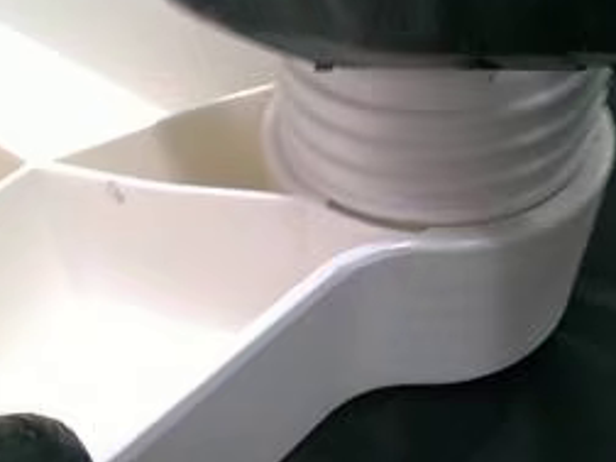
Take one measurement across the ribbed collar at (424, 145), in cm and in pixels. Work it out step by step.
Real span ≈ 4.8 cm
Endpoints: (264, 139), (581, 152)
Apparent span = √((581 - 264)² + (152 - 139)²) = 317 px
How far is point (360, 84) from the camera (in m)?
0.133
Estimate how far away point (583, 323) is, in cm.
19.0
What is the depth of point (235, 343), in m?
0.137
